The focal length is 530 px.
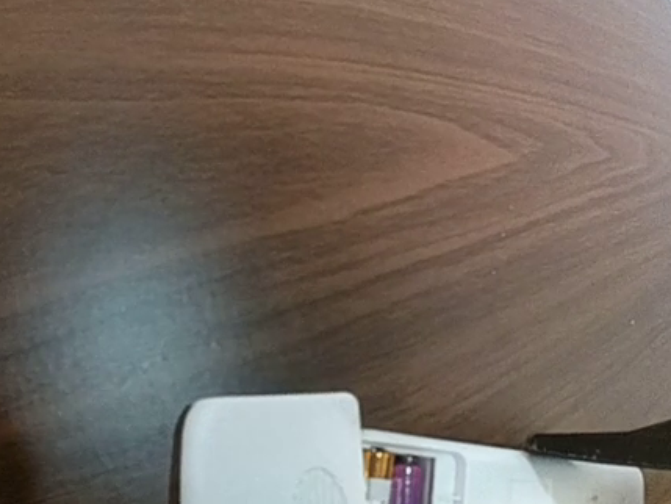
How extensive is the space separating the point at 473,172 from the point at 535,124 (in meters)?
0.055

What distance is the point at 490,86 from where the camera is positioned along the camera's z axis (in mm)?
191

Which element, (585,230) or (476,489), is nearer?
(476,489)

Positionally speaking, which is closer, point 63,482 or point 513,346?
point 63,482

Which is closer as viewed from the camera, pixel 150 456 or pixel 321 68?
pixel 150 456

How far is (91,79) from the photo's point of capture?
0.362 ft

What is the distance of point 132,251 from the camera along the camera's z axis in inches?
4.09

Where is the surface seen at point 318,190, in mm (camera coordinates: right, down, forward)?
(-4, -16, 133)

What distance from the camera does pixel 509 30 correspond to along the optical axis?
0.711ft

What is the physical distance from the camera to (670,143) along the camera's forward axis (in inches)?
11.73

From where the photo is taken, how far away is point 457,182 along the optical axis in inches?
6.42

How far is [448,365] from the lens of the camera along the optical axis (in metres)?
0.139

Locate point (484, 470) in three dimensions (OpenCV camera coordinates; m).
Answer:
(0.036, 0.051, 0.115)

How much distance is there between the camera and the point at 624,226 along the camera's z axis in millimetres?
221

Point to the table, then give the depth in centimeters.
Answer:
(241, 158), 12.4 centimeters

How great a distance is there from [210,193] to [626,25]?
0.361 metres

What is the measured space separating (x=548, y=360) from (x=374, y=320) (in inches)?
2.83

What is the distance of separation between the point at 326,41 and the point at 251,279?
8.0 cm
